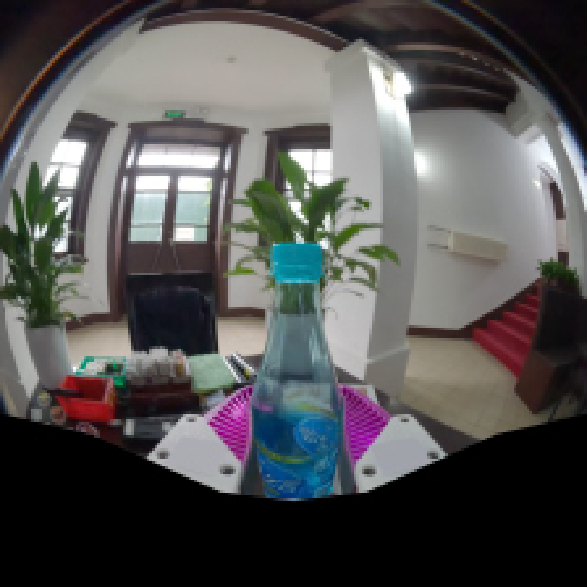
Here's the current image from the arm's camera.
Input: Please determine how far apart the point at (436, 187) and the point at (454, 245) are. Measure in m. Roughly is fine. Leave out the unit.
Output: 0.8
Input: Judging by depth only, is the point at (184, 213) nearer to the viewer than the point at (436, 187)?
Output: no
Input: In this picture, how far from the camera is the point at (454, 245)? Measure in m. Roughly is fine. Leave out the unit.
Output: 2.5
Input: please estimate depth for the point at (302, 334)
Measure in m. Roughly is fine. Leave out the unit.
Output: 0.1
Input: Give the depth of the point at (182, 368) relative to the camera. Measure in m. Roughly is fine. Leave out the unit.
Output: 0.4
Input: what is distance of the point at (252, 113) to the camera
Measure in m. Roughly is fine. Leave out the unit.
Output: 2.8
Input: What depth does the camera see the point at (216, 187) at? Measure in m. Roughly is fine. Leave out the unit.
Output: 3.2
